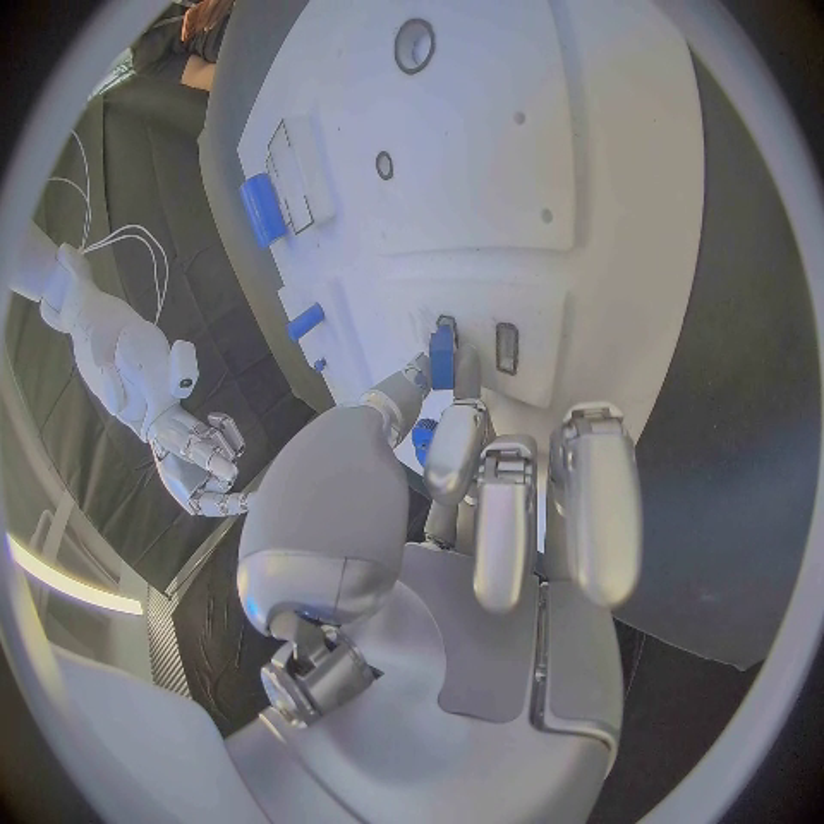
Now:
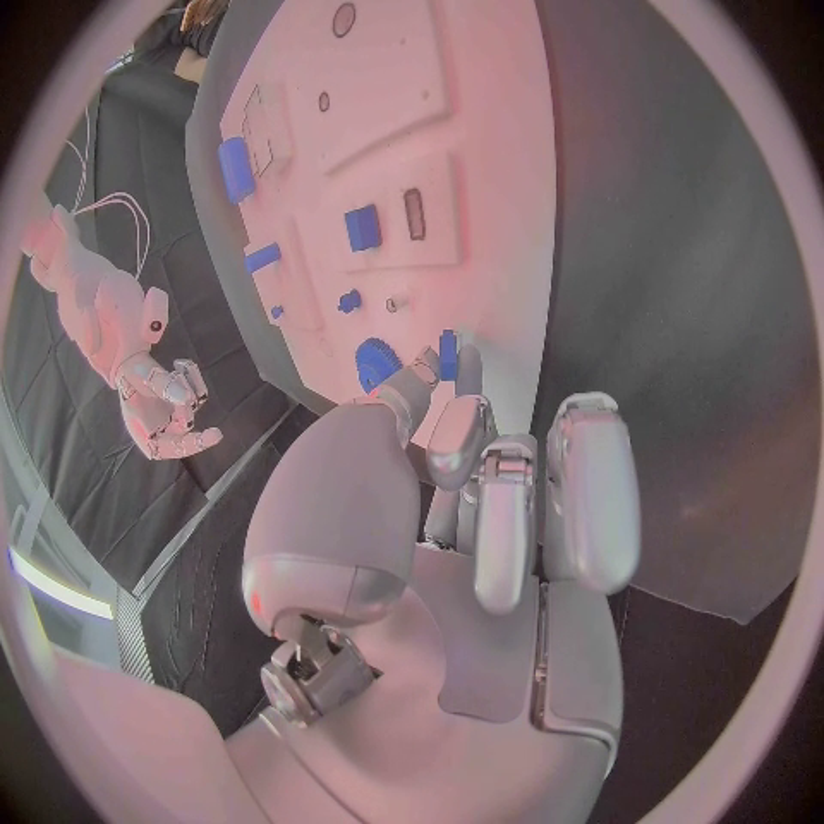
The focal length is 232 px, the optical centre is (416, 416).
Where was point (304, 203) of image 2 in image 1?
[354, 272]
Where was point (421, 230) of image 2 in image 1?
[512, 366]
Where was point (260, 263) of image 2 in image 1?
[301, 330]
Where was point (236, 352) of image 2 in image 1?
[264, 361]
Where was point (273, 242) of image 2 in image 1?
[315, 303]
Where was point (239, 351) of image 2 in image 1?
[268, 359]
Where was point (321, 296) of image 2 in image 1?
[374, 366]
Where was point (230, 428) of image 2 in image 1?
[261, 434]
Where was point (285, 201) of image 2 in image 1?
[328, 261]
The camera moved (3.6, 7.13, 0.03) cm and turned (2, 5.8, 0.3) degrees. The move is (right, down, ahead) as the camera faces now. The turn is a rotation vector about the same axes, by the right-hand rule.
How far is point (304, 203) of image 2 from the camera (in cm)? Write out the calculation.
Same point in image 1: (354, 272)
Lens distortion: too large to triangulate
Depth by eye ≈ 16.5 cm
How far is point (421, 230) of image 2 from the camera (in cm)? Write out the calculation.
Same point in image 1: (512, 366)
Lens distortion: too large to triangulate
Depth by eye ≈ 12.1 cm
